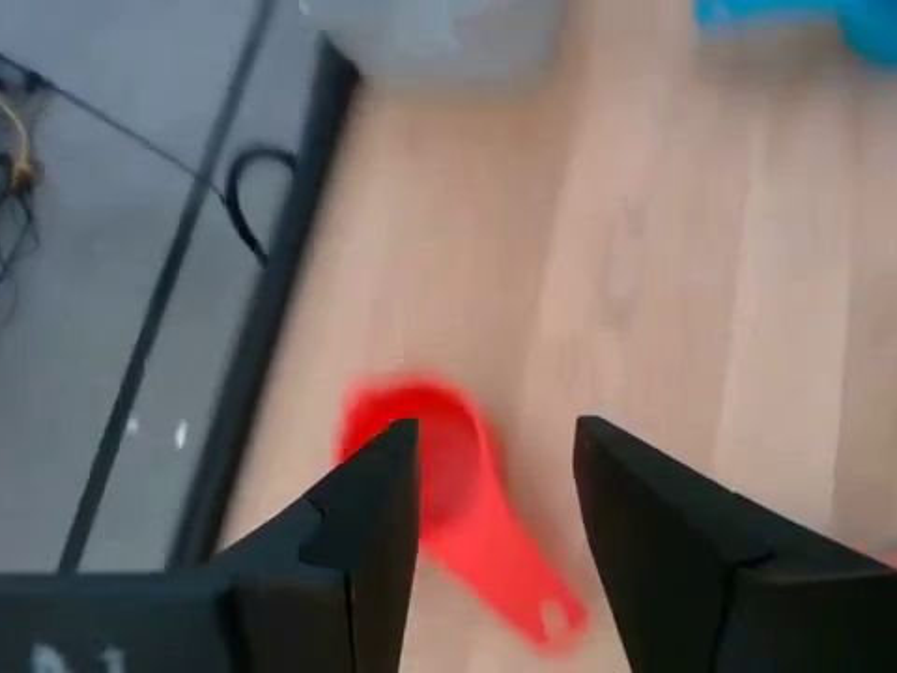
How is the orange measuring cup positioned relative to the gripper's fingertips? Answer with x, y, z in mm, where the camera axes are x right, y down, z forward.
(0, 68, 156)

